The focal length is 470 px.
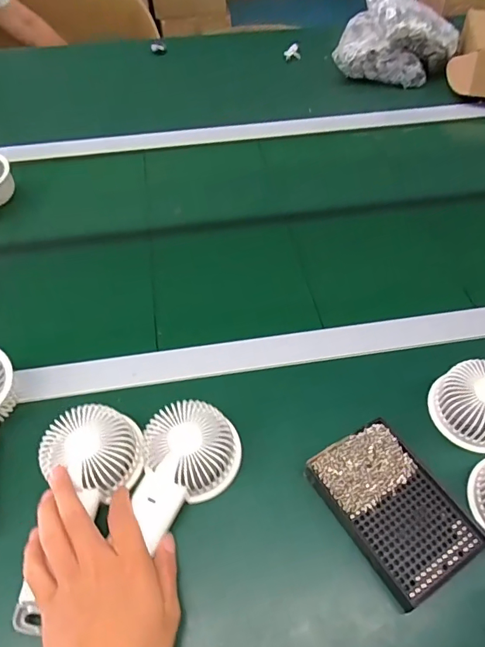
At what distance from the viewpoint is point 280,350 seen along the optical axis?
0.50m

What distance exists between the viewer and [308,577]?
37.5cm

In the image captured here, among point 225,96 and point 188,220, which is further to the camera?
point 225,96

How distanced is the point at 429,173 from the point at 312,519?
75.1 centimetres

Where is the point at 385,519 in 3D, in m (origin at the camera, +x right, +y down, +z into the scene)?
(0.122, 0.168, 0.383)

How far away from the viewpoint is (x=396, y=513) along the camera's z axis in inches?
15.22

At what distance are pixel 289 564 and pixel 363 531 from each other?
0.07 m

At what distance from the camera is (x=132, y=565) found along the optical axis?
0.34 metres

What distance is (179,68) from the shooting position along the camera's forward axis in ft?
3.37

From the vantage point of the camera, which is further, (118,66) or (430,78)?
(118,66)

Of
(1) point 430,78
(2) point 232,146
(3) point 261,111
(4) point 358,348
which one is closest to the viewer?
(4) point 358,348

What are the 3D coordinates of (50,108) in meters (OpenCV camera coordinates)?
(-0.425, -0.474, 1.081)

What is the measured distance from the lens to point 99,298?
23.28 inches

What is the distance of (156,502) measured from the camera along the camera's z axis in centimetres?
38.3

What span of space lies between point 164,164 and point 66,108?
0.49m

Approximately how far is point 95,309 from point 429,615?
471 millimetres

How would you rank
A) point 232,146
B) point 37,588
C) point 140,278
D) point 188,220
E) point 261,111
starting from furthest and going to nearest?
point 261,111 → point 232,146 → point 188,220 → point 140,278 → point 37,588

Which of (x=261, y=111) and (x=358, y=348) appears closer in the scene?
(x=358, y=348)

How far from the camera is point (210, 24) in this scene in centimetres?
216.8

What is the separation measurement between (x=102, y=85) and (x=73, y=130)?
12.0 cm

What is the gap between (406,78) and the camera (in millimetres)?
839

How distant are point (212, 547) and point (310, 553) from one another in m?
0.09

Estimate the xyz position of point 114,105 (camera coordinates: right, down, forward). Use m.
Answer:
(-0.286, -0.489, 1.091)
